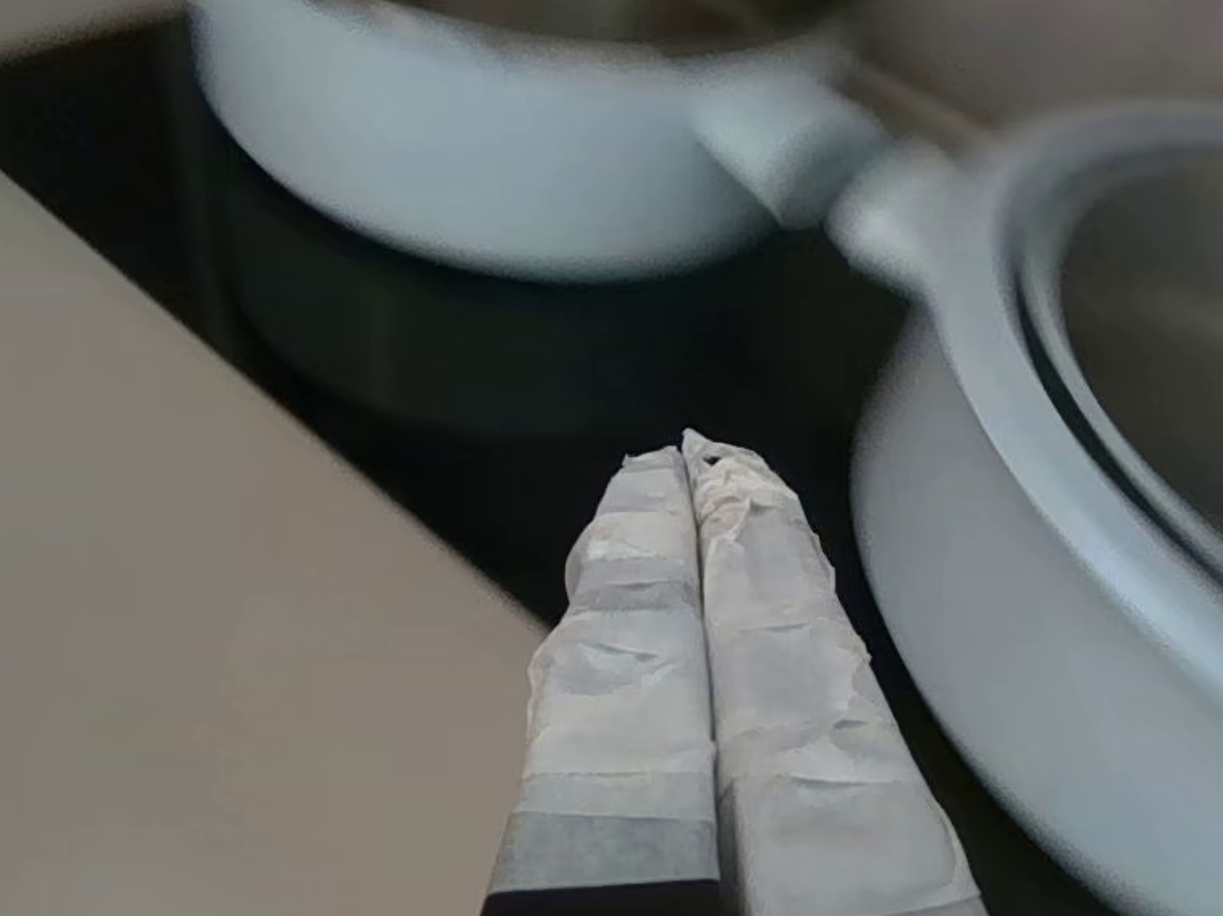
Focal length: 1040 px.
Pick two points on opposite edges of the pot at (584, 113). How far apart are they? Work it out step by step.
True span: about 29.5 cm
Endpoints: (217, 113), (865, 113)
Span in the image = 865 - 217 = 648 px
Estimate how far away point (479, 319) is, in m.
0.459
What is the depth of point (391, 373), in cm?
43.1
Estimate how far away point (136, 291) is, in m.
0.430
